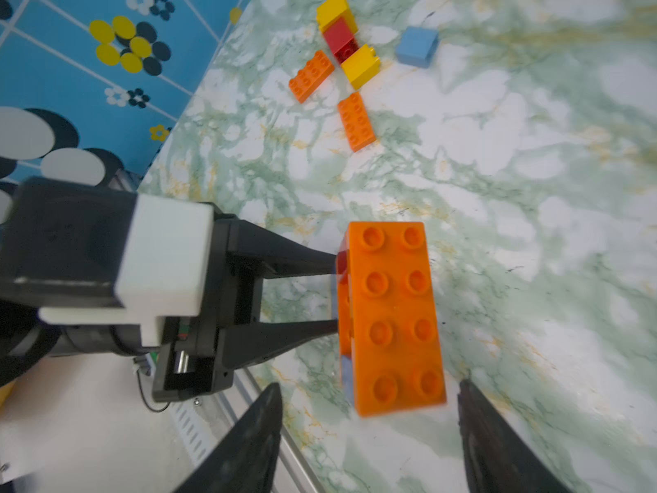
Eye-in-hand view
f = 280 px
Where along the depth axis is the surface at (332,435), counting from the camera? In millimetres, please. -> Estimated at 285 millimetres.
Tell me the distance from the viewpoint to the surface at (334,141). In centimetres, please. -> Roughly 33.7 centimetres from the viewpoint.
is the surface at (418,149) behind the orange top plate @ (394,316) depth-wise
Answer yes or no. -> yes
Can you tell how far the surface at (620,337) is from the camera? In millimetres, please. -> Depth: 184 millimetres.
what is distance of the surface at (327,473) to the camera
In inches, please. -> 11.1 inches, roughly.
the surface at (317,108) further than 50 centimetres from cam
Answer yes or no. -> no
